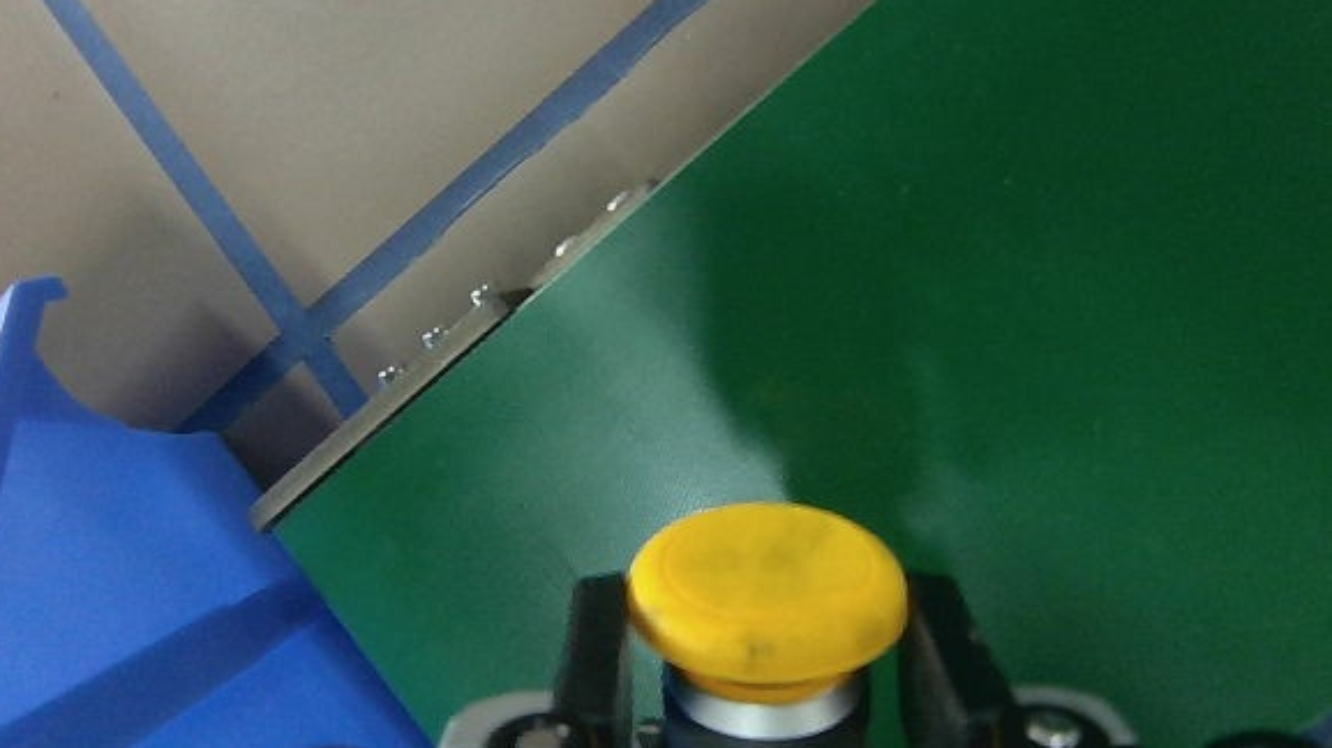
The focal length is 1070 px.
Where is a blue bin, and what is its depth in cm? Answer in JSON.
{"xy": [135, 652], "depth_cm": 22.1}
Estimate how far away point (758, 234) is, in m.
0.205
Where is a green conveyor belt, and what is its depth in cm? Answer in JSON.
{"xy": [1033, 289], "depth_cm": 19.4}
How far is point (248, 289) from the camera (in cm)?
31.0
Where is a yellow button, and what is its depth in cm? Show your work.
Position in the image: (767, 601)
Opposite edges: (631, 603), (906, 603)
Size in pixels = 906 - 631 = 275 px
Actual size ~ 3.7 cm
Depth = focal length * actual size / size in pixels = 1070 * 3.7 / 275 = 14.4 cm
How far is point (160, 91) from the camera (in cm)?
31.4
